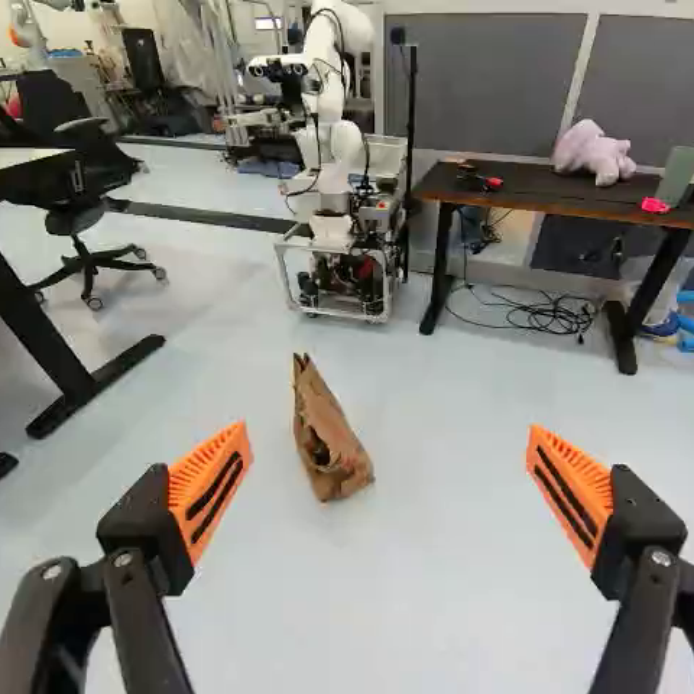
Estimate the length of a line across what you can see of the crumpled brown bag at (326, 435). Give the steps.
Physical span: about 43.6 cm
Opposite edges: (294, 353), (349, 494)
Span in pixels = sqrt((349 - 294)^2 + (494 - 353)^2) = 151 px
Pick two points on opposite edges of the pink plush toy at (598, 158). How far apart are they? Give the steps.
Physical span: about 30.7 cm
Opposite edges: (560, 139), (631, 174)
Span in pixels = sqrt((631 - 560)^2 + (174 - 139)^2) = 79 px
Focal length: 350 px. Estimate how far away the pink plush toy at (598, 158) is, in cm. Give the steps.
Distance from the camera = focal length * physical span / span in pixels = 350 * 30.7 / 79 = 136.0 cm
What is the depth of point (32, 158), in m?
0.81
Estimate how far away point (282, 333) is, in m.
1.65
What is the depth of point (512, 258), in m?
1.90
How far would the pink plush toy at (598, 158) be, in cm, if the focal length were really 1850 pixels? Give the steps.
Distance from the camera = focal length * physical span / span in pixels = 1850 * 30.7 / 79 = 718.9 cm
